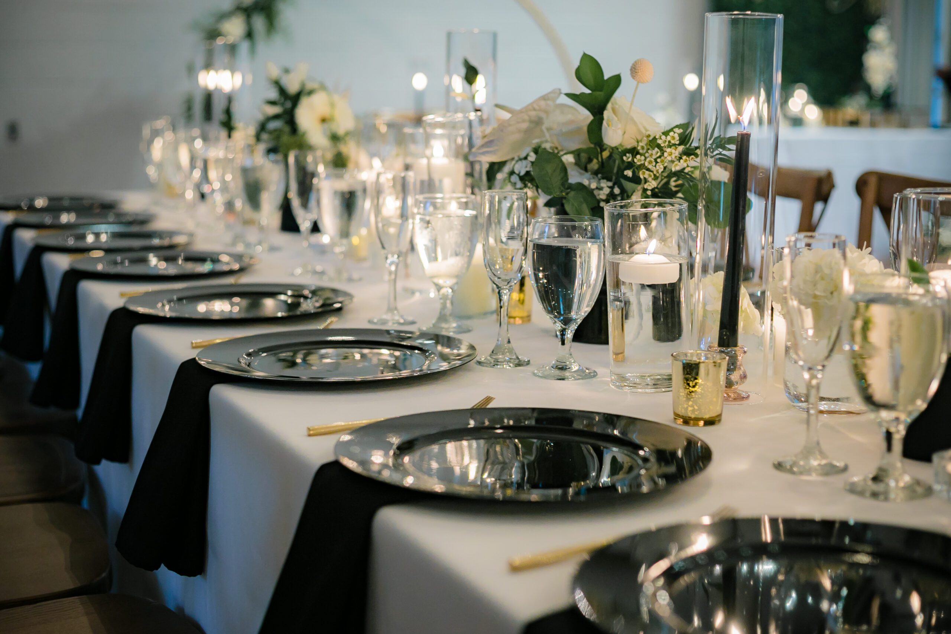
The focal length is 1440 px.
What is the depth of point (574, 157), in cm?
180.2
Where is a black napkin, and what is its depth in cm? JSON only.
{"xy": [173, 480], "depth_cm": 156.9}
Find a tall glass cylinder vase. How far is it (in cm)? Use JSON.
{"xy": [726, 198], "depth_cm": 155.6}
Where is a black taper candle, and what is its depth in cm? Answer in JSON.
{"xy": [734, 246], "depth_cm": 153.4}
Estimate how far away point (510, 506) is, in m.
1.194
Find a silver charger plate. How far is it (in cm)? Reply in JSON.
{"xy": [523, 454], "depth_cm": 128.2}
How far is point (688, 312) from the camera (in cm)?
154.1
